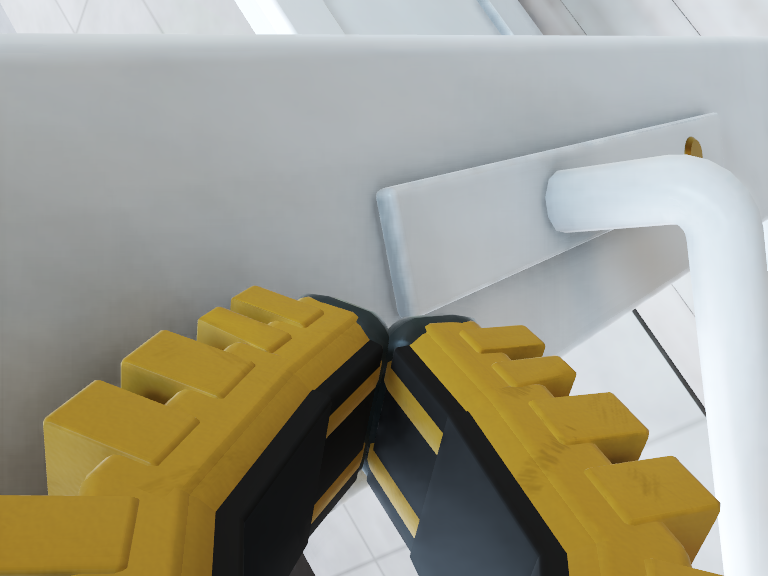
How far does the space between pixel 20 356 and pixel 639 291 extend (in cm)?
21.3

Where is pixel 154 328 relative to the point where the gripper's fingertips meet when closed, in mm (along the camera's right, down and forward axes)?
(-37, -14, 0)

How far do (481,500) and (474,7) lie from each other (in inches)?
49.26

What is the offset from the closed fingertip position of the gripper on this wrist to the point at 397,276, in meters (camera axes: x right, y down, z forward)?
(0.005, -0.024, 0.040)

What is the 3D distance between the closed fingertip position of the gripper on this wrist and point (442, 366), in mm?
18

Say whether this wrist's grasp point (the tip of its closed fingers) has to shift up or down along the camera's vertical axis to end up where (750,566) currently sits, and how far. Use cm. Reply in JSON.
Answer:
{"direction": "down", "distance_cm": 5.2}

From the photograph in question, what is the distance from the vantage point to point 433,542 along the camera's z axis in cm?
10.2

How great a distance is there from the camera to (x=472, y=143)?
0.601 ft

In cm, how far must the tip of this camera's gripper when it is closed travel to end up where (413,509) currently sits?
1.7

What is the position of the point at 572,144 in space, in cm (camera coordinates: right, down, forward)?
(6.0, -4.5, 22.2)

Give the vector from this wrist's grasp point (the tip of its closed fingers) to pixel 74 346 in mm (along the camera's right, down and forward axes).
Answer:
(-46, -12, -9)

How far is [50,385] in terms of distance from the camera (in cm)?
10.5

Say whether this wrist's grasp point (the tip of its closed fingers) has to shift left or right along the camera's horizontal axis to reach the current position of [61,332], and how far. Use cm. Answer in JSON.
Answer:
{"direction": "left", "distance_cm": 4.7}

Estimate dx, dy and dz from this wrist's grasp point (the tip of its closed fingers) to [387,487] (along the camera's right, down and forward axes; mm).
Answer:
(2, 12, -2)

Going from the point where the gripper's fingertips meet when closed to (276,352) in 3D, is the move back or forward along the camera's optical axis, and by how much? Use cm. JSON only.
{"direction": "back", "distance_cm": 1.8}

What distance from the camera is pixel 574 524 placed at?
8.0 cm

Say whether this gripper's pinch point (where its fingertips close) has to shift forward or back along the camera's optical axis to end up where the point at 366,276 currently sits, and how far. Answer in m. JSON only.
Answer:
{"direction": "forward", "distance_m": 0.037}

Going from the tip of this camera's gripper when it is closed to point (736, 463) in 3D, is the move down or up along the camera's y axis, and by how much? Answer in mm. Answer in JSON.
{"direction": "down", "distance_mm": 24}

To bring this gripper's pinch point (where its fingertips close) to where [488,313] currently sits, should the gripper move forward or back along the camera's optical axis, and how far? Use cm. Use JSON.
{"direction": "forward", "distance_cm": 7.1}

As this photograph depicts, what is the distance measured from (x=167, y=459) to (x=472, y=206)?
4.45 inches
